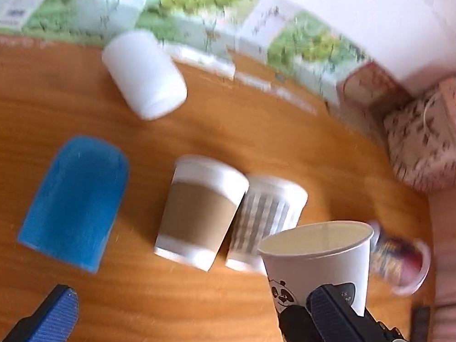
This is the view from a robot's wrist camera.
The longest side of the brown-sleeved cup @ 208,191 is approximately nine centimetres.
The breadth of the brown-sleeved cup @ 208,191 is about six centimetres.
